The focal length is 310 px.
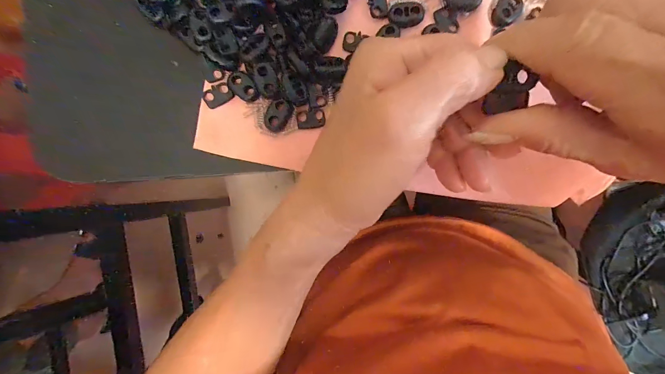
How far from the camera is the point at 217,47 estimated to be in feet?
0.628

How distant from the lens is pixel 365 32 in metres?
0.194

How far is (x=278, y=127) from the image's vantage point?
0.649 feet

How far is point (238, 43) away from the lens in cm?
19.1

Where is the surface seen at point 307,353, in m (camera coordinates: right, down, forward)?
(-0.017, 0.114, 0.211)

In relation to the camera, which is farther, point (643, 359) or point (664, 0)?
point (643, 359)

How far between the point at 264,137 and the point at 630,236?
56.2 cm

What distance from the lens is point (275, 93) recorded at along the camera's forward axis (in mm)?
195

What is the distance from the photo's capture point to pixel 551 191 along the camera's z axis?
0.638ft

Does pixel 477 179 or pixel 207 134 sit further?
pixel 207 134

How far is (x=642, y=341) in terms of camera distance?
47.7cm

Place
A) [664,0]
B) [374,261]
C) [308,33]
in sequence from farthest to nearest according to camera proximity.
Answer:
[374,261]
[308,33]
[664,0]

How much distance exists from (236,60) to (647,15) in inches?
7.38

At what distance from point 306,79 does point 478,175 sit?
0.372ft

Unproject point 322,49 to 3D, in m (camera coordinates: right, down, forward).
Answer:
(-0.006, -0.084, 0.190)

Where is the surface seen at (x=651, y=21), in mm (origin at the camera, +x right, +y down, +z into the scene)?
(100, -52, 97)

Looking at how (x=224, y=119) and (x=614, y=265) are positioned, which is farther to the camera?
(x=614, y=265)

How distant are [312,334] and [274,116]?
152 mm

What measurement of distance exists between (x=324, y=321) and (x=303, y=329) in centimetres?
1.8

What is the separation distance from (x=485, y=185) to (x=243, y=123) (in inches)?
5.80

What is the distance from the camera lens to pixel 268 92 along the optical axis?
195 mm

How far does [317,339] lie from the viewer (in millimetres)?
218

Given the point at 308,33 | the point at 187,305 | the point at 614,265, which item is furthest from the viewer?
the point at 614,265
